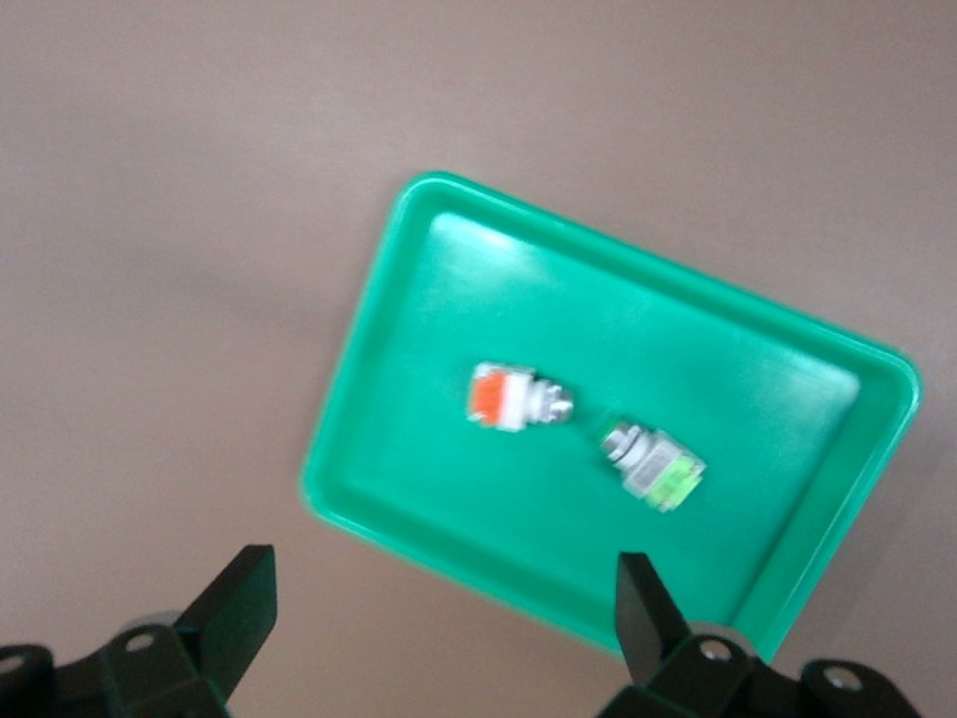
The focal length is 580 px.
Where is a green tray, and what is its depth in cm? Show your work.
Pixel: (450, 286)
Endpoints: (347, 339), (843, 538)
Size in pixels = sqrt((843 - 347)**2 + (538 - 339)**2) = 534 px
Actual size ~ 33.9 cm
Distance from the camera = focal length * actual size / size in pixels = 580 * 33.9 / 534 = 36.8 cm
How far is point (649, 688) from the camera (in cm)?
8.9
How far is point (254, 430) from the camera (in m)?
0.43
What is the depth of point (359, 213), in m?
0.39
